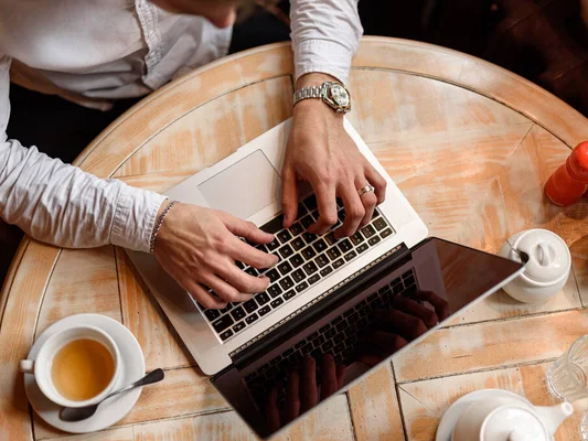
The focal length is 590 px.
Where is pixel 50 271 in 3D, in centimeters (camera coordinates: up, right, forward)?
(-8, -40, 95)

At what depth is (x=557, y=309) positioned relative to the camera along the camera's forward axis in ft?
3.27

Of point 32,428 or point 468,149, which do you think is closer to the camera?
point 32,428

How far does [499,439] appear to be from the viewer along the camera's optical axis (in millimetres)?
799

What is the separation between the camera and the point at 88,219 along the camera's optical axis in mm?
917

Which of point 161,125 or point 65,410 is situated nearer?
point 65,410

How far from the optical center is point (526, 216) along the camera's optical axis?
3.42ft

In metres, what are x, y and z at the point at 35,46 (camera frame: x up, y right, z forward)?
(0.24, -0.35, 0.80)

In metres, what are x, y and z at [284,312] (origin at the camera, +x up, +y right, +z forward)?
(-0.14, -0.02, 0.92)

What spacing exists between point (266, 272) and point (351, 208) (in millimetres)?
168

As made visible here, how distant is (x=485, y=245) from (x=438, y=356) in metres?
0.21

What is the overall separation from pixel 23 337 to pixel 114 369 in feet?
0.56

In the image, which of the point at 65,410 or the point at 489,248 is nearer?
the point at 65,410

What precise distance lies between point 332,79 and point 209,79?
0.22 meters

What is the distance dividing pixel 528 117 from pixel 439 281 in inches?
16.3

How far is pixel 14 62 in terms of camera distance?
3.51 feet

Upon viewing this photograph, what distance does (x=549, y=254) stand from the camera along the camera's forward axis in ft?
3.07

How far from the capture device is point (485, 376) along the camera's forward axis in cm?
95

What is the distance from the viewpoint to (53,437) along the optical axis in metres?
0.88

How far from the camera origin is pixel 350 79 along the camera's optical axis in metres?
1.09

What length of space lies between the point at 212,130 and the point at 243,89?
0.32ft
